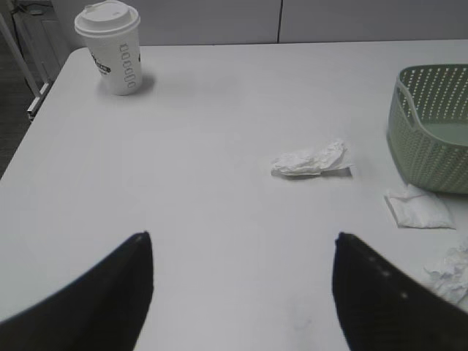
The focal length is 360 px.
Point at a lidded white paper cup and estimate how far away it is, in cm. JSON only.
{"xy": [111, 45], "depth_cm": 50.4}
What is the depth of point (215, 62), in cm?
64.4
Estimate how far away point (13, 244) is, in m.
0.390
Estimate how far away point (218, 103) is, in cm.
56.5
